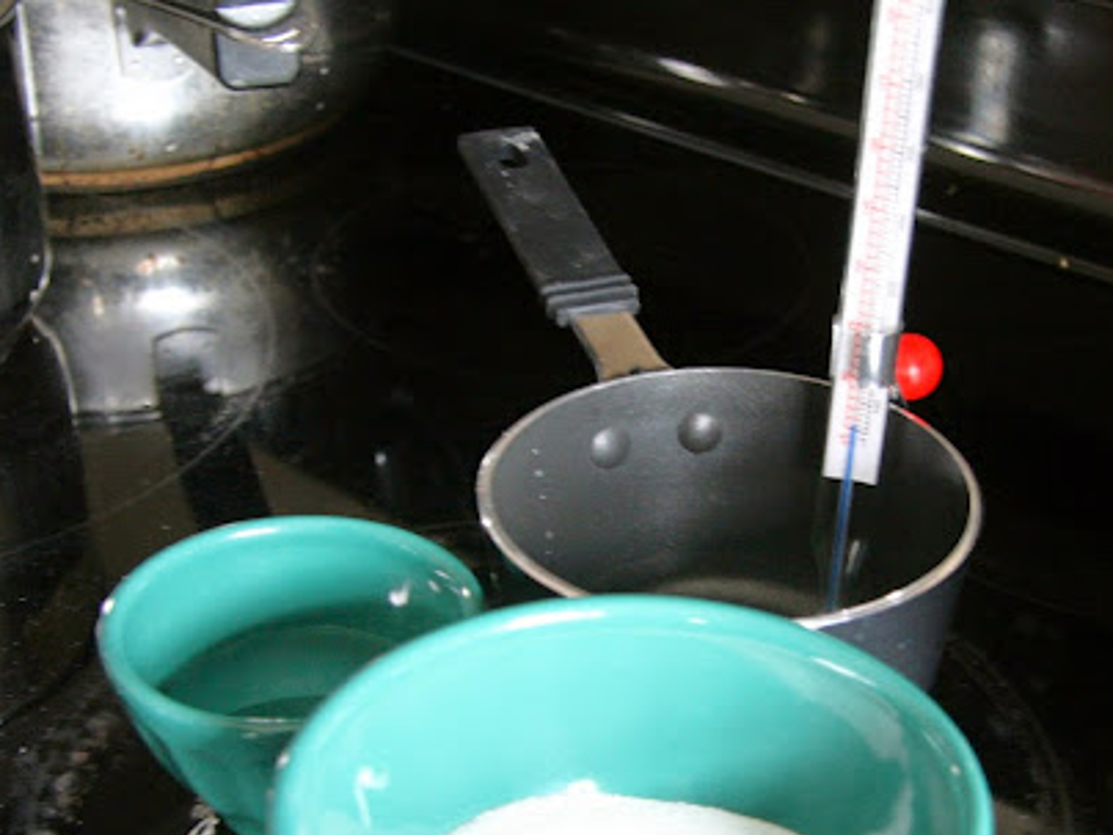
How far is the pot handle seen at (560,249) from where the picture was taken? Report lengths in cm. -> 84.6 centimeters.
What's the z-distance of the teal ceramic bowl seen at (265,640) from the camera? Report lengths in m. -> 0.760 meters.
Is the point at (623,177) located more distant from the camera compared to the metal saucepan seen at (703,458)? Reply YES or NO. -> YES.
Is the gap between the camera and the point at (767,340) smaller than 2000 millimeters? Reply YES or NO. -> YES.
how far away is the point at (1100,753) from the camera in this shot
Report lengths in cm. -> 78.2 centimeters.
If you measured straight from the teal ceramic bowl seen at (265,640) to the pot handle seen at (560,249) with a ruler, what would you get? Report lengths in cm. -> 17.0 centimeters.
